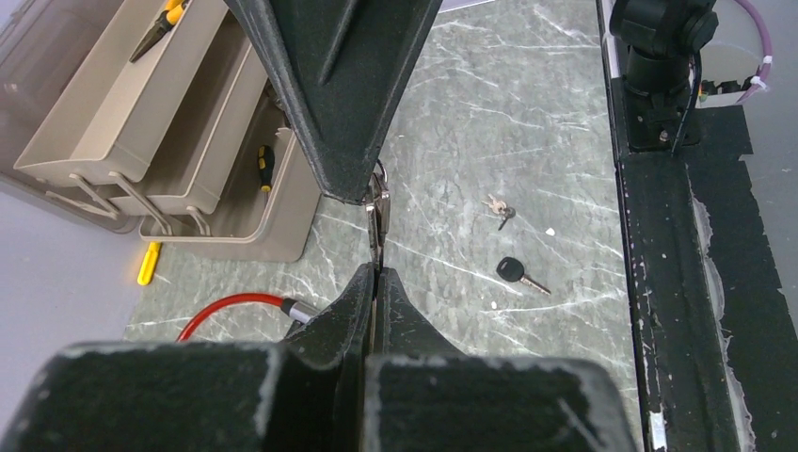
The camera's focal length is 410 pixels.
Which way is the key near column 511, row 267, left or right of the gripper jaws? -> Right.
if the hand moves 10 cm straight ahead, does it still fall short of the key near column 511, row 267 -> Yes.
